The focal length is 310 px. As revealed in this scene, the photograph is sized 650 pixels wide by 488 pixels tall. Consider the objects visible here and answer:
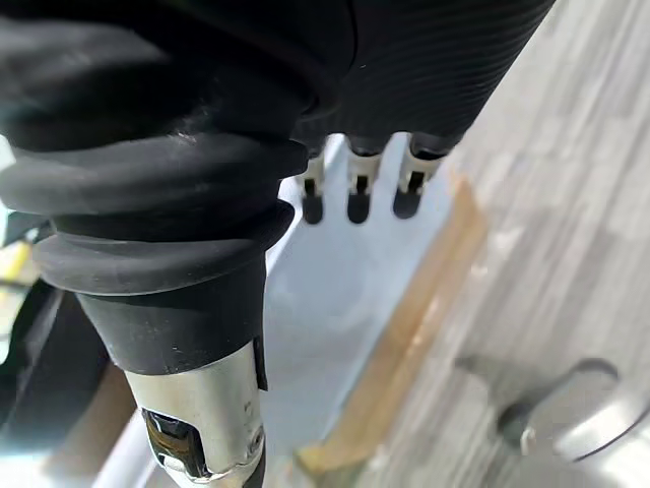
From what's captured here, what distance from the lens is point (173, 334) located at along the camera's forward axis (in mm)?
66

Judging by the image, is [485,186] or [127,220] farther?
[485,186]

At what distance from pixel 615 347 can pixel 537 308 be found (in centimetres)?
10.7

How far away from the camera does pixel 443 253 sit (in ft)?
1.628

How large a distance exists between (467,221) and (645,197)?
26.7 centimetres

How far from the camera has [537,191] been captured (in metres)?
0.565

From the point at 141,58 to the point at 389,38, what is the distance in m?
0.041

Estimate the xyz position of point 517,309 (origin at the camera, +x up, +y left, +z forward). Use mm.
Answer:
(-88, -344, 523)

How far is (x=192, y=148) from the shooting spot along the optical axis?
0.157ft

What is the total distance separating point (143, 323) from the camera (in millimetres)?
64

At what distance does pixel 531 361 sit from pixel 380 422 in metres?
0.272

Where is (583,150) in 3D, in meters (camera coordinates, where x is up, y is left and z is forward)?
(0.192, -0.480, 0.543)

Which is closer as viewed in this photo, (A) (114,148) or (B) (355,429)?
(A) (114,148)

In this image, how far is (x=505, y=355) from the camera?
51.1 centimetres

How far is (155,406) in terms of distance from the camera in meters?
0.073

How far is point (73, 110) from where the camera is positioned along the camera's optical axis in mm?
40

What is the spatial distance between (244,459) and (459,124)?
0.110 metres

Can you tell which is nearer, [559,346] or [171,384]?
[171,384]

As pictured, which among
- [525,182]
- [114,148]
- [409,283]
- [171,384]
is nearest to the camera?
[114,148]

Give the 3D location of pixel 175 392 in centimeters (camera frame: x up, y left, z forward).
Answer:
(-3.1, 3.3, 7.1)

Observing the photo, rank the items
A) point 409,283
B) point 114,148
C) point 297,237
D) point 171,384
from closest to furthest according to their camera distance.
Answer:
point 114,148 → point 171,384 → point 297,237 → point 409,283

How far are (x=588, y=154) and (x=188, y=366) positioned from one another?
0.725m

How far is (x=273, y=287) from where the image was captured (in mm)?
224
